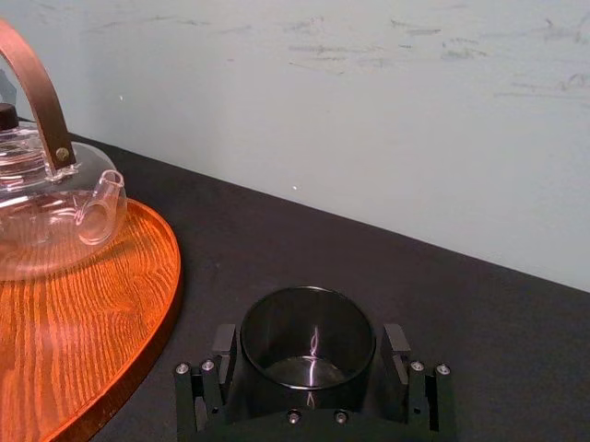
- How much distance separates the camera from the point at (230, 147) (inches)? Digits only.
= 17.6
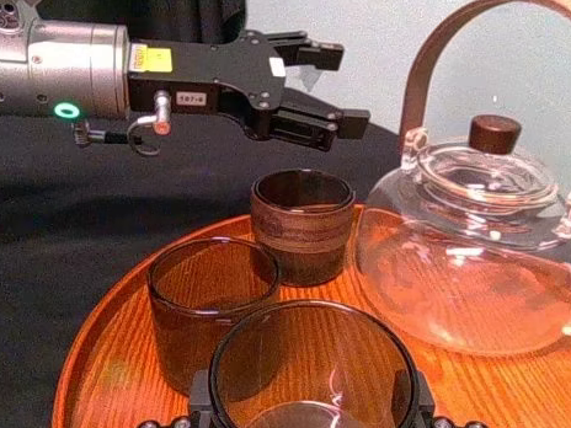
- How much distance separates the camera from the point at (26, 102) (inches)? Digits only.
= 11.7
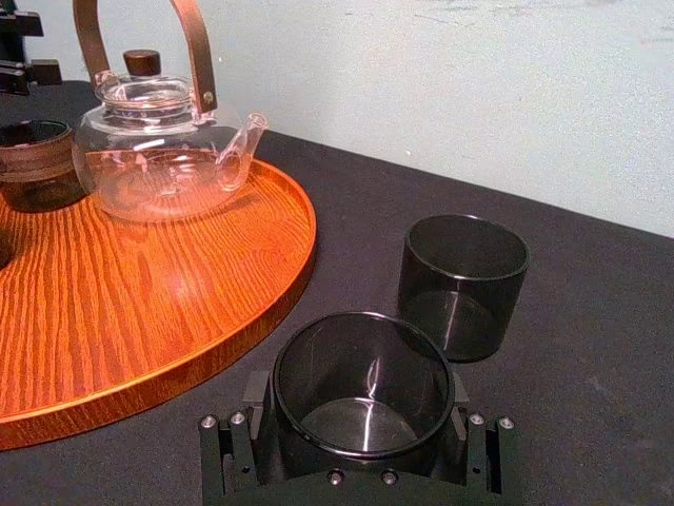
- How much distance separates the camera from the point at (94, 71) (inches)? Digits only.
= 13.6
